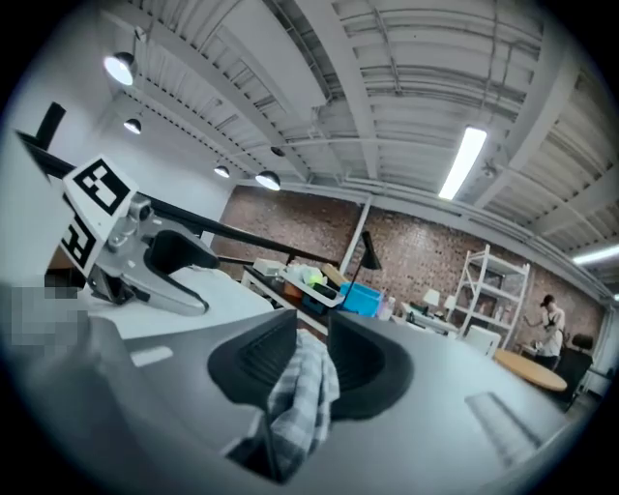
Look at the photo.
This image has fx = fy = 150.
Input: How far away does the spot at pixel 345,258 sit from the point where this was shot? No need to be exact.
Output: 2.8 m
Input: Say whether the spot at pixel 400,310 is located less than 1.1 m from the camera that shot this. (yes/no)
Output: No
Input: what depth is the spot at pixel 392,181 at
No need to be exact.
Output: 2.7 m
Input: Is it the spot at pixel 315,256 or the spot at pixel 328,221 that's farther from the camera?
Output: The spot at pixel 328,221
